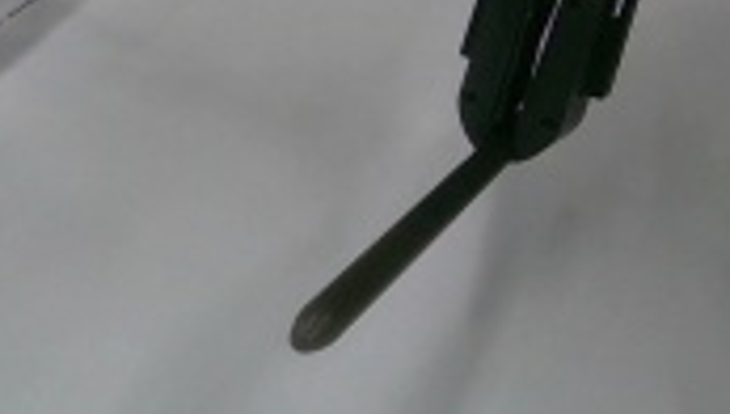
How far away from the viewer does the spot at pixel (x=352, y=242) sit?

Around 255 mm

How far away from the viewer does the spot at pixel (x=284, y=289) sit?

Around 236 mm

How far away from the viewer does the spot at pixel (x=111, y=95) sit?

Around 289 mm

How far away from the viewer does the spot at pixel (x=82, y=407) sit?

Around 198 mm

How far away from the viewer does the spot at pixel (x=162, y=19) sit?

Around 330 mm

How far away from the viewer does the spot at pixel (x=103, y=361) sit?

Around 209 mm

